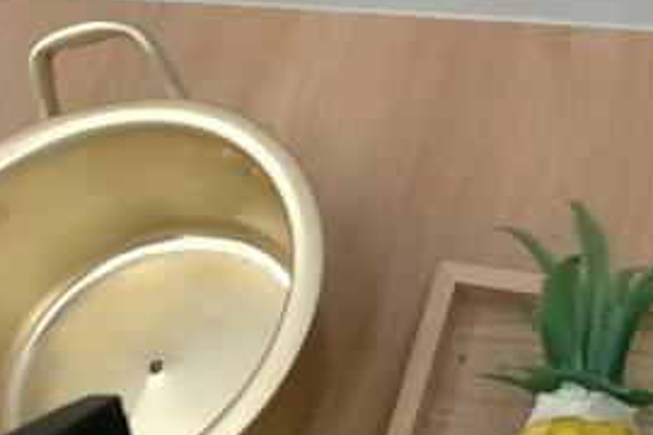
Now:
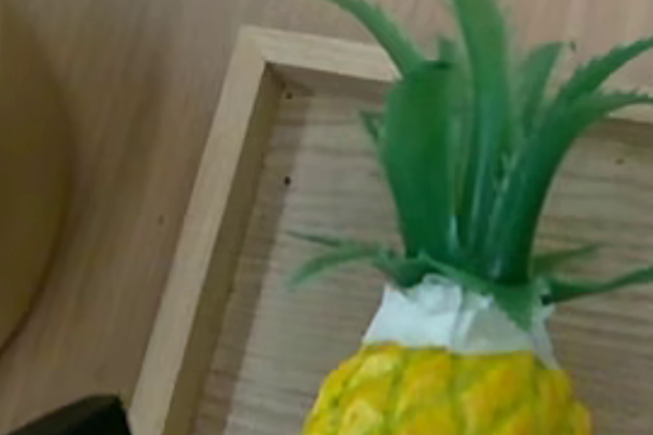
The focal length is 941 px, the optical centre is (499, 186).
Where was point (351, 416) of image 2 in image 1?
out of view
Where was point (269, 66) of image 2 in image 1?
[457, 285]
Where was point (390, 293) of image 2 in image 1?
[542, 396]
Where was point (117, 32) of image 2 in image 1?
[351, 271]
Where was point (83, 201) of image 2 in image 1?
[327, 375]
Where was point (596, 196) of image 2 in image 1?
out of view
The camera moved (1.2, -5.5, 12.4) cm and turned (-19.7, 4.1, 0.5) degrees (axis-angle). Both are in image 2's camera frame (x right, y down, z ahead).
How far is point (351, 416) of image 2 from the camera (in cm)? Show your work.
Same point in image 1: out of view, so can't triangulate
Estimated depth: about 15.0 cm
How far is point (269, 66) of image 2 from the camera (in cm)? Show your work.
Same point in image 1: (457, 285)
Lens distortion: small
Corrected for the turn = (457, 285) rotated by (19.7, -4.1, -0.5) degrees = (386, -43)
Disparity in x = 386 - 269 = 117 px
Pixels from centre = 386 - 499 = -113 px
Depth = (focal length * move right - pixels from centre * move ahead) / disparity = (941 * 1.2 - (-113) * 12.4) / 117 = (1129.2 - (-1401.2)) / 117 = 2530.4 / 117 = 21.6 cm
